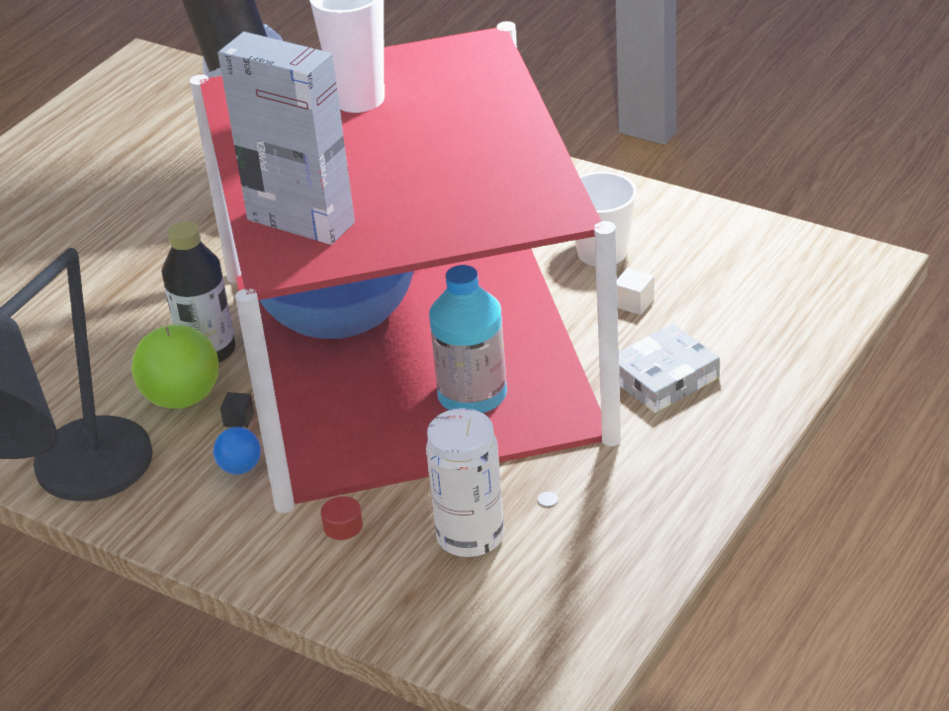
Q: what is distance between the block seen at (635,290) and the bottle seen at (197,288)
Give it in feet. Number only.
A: 1.4
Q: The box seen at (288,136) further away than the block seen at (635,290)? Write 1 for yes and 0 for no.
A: 0
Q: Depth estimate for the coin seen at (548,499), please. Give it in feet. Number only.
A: 5.7
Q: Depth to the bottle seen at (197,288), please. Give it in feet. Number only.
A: 6.1
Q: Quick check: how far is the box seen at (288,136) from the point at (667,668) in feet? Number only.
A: 4.1
